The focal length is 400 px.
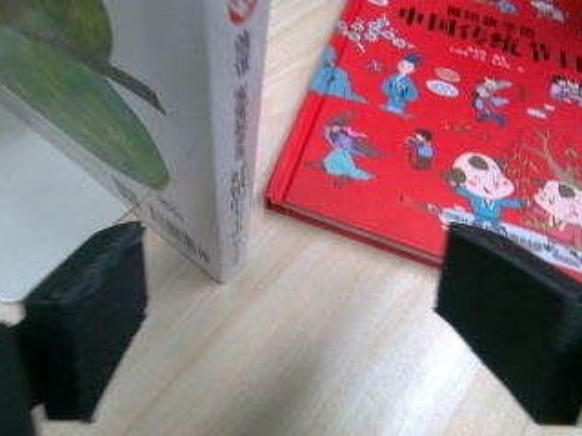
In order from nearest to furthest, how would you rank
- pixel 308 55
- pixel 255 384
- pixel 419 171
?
pixel 255 384, pixel 419 171, pixel 308 55

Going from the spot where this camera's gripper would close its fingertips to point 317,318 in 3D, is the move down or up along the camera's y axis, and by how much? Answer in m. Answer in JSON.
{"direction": "down", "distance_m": 0.034}

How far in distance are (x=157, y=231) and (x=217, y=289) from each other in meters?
0.037

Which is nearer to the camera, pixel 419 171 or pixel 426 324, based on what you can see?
pixel 426 324

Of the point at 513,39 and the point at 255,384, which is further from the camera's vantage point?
the point at 513,39

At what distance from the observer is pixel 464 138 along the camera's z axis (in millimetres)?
201

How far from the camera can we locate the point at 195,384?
140mm

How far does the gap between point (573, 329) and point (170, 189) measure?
102 millimetres

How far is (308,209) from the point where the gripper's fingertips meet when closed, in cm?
5.8

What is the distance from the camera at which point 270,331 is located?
0.153 meters

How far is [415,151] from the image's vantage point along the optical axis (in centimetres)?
19.3

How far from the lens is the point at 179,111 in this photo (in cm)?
8.4

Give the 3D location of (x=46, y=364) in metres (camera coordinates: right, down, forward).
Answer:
(-0.040, 0.024, 0.061)

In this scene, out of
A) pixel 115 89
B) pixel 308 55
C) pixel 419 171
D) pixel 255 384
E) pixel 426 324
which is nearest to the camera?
pixel 115 89

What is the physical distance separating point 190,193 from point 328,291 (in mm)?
78

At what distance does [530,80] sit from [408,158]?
9.9cm

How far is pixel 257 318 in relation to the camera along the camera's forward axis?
0.506ft

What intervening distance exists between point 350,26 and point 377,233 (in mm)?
136

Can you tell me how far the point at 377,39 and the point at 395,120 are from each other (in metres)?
0.062

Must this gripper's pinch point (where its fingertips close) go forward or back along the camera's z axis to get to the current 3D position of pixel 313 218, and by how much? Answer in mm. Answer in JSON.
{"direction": "forward", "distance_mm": 62}

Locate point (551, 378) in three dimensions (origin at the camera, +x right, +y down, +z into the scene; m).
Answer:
(0.043, 0.027, 0.069)

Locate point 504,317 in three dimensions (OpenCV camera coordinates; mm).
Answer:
(41, 19, 79)

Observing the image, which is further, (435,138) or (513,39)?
(513,39)

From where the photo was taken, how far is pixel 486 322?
0.277 feet

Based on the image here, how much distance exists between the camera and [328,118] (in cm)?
19.5

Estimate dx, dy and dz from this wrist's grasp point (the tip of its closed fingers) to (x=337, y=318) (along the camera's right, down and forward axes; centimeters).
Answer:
(1.7, 3.4, 4.6)

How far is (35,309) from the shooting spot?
5.8cm
